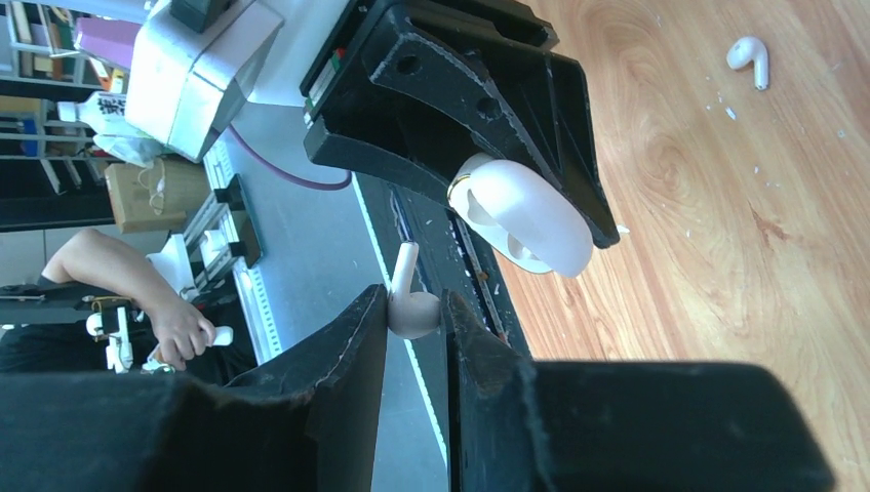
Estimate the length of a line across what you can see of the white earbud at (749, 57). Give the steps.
Real span ≈ 2.6 cm
Edges: (733, 44), (769, 72)
Span in the image = sqrt((769 - 733)^2 + (72 - 44)^2) = 46 px
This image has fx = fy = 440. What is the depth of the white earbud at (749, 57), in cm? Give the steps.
Depth = focal length * real span / span in the image = 440 * 2.6 / 46 = 24.9 cm
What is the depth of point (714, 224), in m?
0.285
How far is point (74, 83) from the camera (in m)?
3.519
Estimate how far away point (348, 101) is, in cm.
16.3
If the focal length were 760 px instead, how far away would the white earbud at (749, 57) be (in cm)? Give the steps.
Depth = focal length * real span / span in the image = 760 * 2.6 / 46 = 43.0 cm
